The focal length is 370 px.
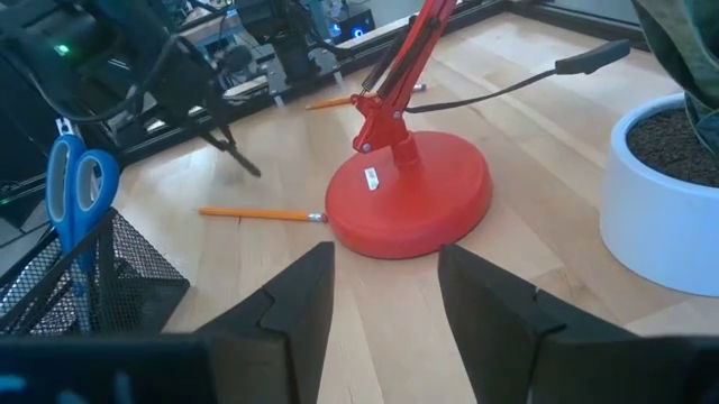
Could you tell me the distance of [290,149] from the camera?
0.485 meters

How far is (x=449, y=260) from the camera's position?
96mm

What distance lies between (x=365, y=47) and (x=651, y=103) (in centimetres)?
50.4

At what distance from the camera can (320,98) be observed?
1.920 feet

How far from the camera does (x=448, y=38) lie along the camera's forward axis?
0.610 m

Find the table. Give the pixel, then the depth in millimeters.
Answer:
(249, 192), 433 millimeters

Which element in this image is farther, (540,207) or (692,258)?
(540,207)

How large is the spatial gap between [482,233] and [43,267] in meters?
0.333

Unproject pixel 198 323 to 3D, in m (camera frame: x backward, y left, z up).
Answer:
(-0.301, 0.132, -0.098)

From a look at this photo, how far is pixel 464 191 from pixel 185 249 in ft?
0.948

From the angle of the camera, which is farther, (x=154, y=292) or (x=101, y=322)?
(x=154, y=292)

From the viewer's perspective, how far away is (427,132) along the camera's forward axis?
0.361 metres

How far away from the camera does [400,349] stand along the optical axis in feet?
0.754

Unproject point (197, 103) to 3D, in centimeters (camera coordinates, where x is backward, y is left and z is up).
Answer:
(-39.4, 17.4, 10.8)

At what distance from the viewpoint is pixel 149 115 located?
1.341ft

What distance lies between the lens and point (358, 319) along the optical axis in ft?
0.843

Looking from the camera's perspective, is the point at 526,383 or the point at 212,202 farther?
the point at 212,202

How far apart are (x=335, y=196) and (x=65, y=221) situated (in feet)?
0.663
